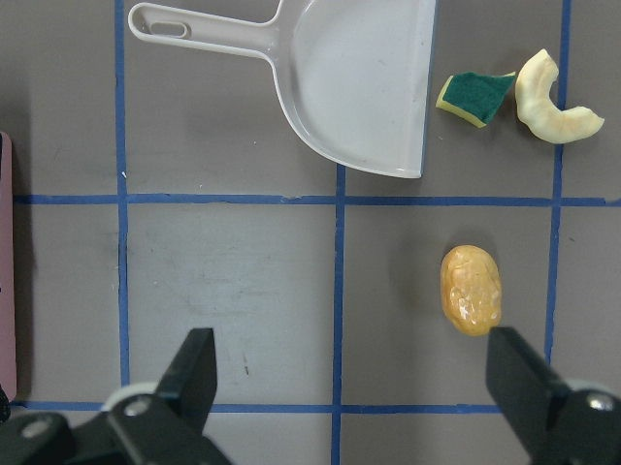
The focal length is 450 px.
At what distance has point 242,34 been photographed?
48.4 cm

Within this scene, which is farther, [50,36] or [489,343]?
[50,36]

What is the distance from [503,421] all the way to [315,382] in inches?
8.41

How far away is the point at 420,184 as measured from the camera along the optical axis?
50.3 cm

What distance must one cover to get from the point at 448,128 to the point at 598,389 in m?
0.44

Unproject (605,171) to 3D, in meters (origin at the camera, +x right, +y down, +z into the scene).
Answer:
(0.330, -0.068, 0.507)

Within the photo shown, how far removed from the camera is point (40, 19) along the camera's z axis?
0.50 m

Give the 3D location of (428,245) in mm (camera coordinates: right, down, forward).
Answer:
(127, 16, 502)

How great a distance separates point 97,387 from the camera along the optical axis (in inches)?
19.53

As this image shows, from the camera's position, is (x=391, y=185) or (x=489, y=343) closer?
(x=489, y=343)

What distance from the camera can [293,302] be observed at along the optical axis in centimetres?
49.9

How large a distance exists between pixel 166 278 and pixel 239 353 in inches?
4.56

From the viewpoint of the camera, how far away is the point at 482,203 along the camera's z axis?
0.50 m

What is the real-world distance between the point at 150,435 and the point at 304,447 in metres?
0.46

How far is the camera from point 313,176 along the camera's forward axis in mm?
501

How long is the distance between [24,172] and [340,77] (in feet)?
1.20

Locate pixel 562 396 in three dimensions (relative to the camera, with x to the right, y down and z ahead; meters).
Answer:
(0.056, 0.037, 0.100)

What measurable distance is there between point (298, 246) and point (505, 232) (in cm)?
23.2

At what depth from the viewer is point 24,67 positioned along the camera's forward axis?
0.50m

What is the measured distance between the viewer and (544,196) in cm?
50.5

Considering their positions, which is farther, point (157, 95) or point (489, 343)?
point (157, 95)
